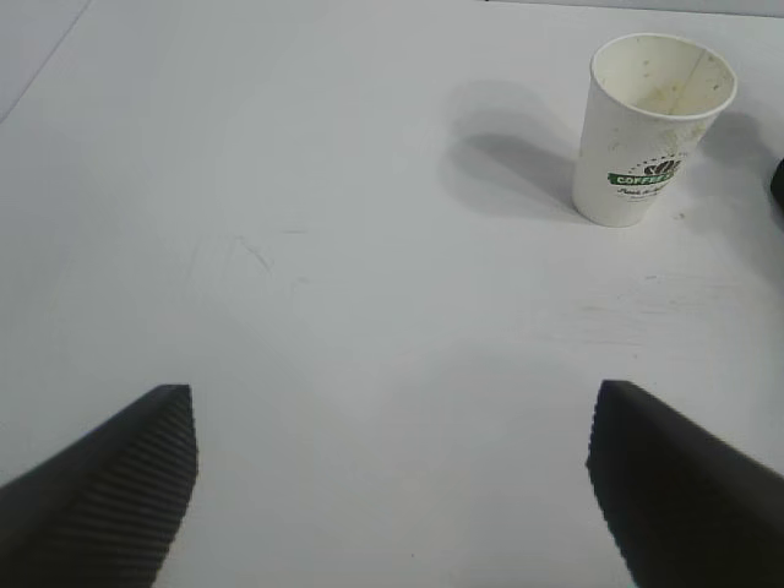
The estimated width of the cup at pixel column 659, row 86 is 75 mm.
